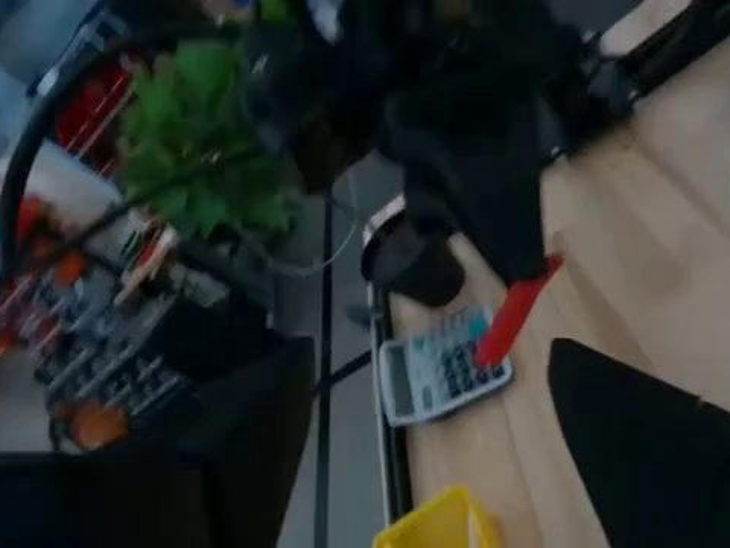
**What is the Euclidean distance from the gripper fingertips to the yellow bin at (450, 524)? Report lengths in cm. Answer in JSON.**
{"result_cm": 39.3}

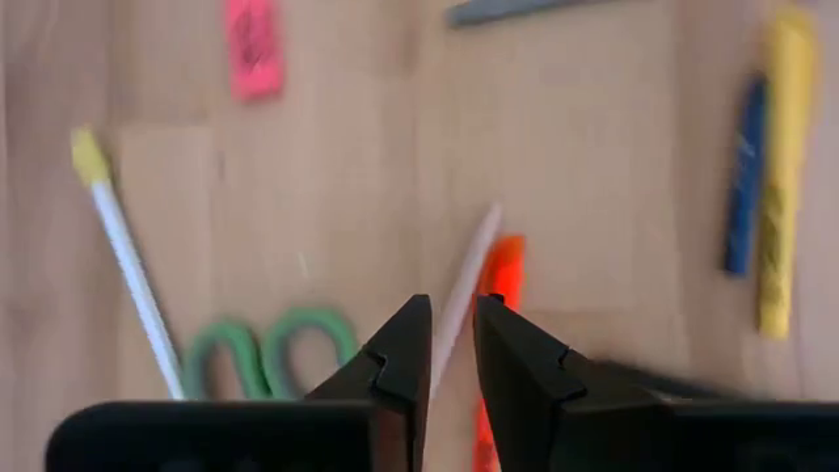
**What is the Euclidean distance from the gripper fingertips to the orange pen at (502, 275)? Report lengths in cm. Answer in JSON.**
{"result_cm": 7.3}

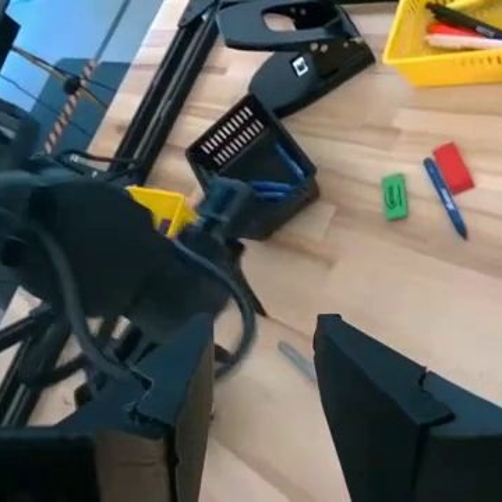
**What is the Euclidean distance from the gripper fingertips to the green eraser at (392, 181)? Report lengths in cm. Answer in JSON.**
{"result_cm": 37.8}

